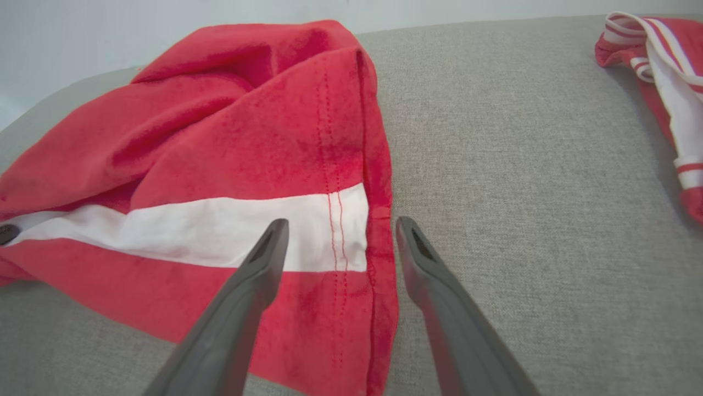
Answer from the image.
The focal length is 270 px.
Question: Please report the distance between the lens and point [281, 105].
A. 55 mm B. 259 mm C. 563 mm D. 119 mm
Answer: D

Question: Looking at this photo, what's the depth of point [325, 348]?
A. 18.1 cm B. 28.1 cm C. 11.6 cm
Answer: C

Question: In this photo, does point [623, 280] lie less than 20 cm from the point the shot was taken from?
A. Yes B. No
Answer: A

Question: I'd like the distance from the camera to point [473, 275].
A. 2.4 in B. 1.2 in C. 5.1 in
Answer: C

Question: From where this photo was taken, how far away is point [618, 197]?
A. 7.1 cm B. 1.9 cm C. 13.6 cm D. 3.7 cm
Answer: C

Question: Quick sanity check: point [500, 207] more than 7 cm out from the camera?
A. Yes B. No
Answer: A

